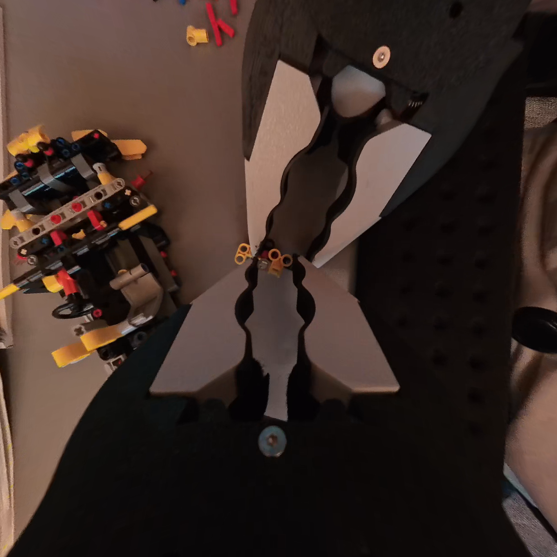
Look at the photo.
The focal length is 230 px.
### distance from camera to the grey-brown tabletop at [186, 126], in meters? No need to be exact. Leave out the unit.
0.18

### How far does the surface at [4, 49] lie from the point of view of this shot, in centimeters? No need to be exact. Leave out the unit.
19

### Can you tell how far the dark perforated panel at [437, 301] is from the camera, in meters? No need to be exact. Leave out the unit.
0.15

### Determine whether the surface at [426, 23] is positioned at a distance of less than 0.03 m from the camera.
Nope

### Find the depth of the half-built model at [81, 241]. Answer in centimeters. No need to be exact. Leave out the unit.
14

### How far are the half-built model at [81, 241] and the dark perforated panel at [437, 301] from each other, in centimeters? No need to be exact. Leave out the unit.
22

